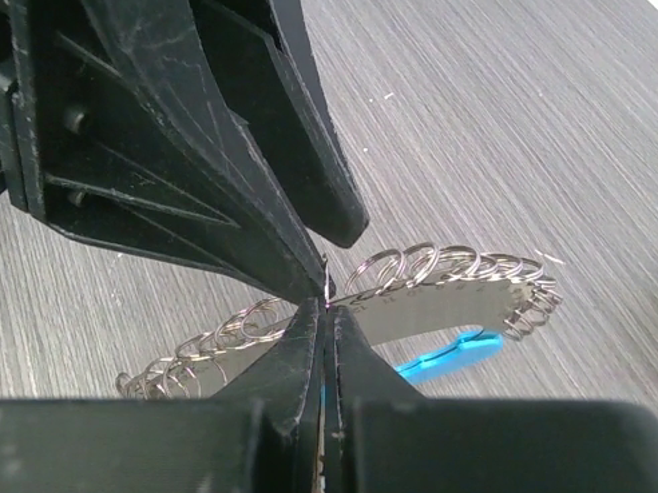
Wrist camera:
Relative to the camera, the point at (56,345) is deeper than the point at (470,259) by thirteen centimetres.
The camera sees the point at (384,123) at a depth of forty-three centimetres.
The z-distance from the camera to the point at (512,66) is forty-nine centimetres.
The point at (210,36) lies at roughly thirteen centimetres from the camera.
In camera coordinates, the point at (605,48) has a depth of fifty-two centimetres.
